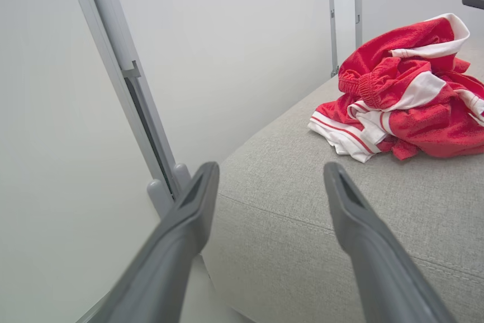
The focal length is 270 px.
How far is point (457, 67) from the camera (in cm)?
34.4
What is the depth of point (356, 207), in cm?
7.8
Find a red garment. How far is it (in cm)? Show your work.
Pixel: (405, 110)
Opposite edges: (312, 129), (476, 79)
Span in pixels = √((476 − 312)² + (129 − 79)²) = 171 px
Actual span ≈ 21.8 cm
Depth = focal length × actual span / span in pixels = 270 × 21.8 / 171 = 34.4 cm
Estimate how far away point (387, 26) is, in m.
1.258
